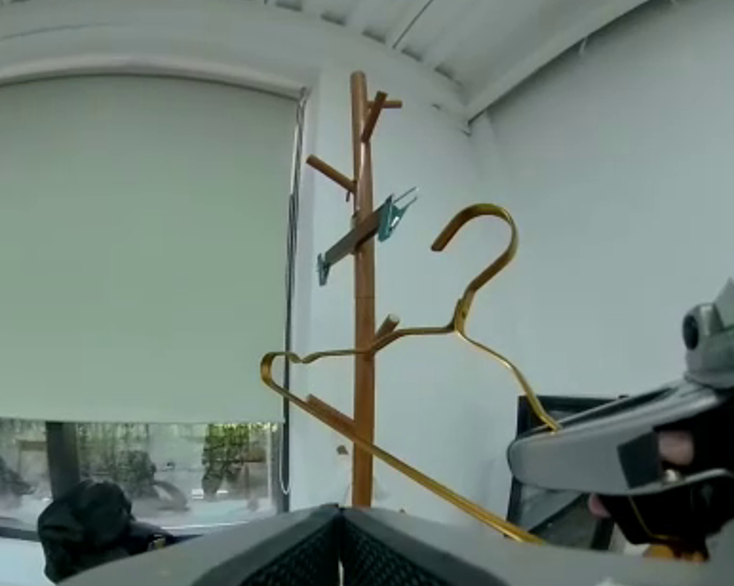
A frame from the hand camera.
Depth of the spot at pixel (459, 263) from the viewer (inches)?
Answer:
Its depth is about 56.4 in.
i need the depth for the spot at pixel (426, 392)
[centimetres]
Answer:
Somewhere near 114.5 cm.
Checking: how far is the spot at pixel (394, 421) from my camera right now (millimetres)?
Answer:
1032 mm or so.
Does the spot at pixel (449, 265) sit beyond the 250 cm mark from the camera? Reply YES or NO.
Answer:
NO.
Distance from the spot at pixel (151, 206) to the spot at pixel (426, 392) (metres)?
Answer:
Roughly 1.373 m in a straight line.
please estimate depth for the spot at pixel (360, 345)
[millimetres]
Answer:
432 mm from the camera.
